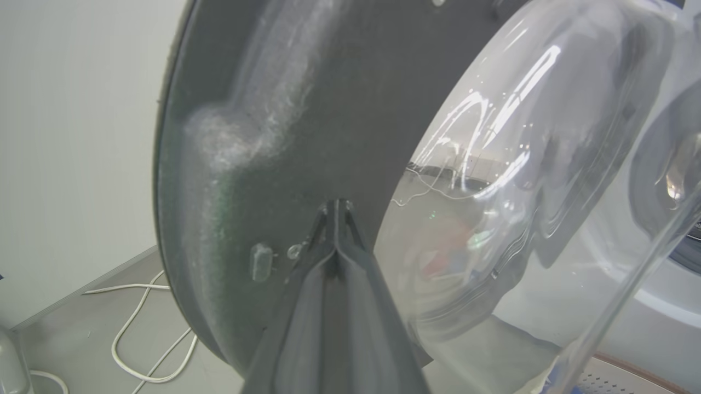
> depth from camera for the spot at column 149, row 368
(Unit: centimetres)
52.5 centimetres
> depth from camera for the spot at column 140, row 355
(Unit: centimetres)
54.3 centimetres
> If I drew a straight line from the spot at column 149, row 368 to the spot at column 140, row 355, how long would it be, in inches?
1.6 inches
